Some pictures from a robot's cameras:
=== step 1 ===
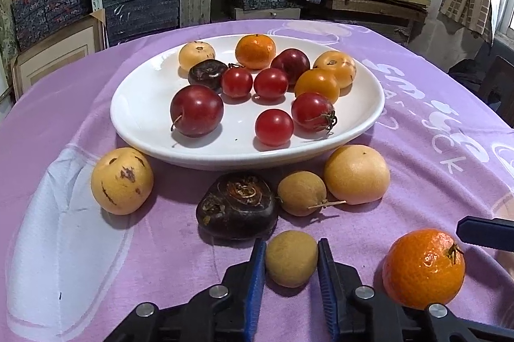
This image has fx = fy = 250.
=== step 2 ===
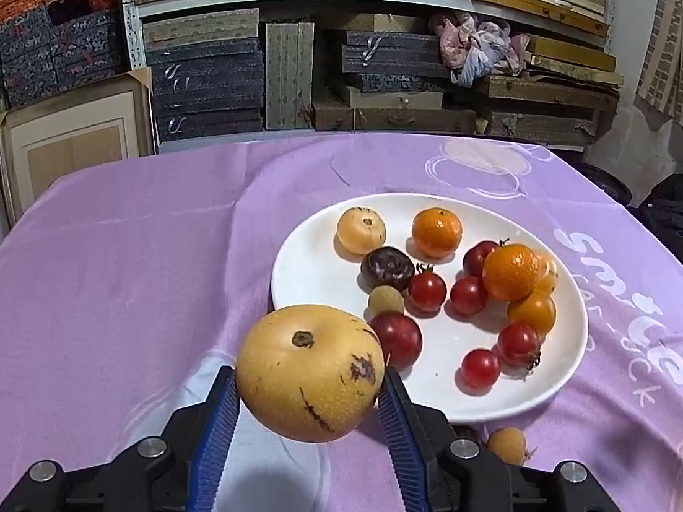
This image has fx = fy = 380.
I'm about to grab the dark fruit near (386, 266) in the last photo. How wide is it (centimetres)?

Roughly 3.9 centimeters.

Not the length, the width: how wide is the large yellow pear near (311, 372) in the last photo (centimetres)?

Close to 4.4 centimeters.

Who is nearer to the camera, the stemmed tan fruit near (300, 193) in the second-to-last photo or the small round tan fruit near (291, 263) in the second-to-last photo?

The small round tan fruit is nearer.

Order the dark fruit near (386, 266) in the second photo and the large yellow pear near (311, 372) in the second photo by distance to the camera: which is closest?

the large yellow pear

